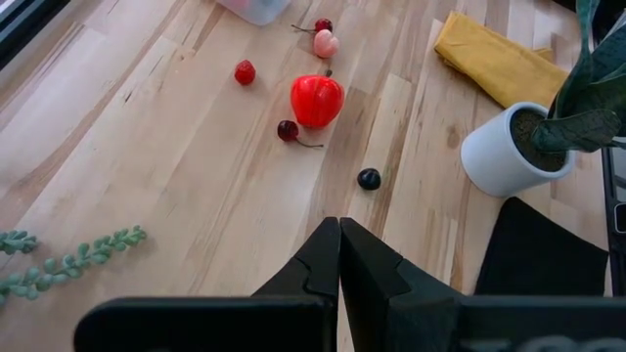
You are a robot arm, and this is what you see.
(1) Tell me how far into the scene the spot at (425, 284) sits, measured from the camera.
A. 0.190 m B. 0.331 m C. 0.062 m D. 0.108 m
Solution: C
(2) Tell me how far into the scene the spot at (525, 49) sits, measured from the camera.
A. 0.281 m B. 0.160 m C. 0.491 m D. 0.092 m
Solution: C
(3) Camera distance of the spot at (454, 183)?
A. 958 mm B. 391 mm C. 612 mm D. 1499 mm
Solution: B
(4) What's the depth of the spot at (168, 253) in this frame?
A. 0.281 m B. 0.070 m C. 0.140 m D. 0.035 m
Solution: A
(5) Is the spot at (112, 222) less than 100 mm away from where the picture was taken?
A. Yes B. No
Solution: B
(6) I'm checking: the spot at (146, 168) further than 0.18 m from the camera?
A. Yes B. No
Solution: A
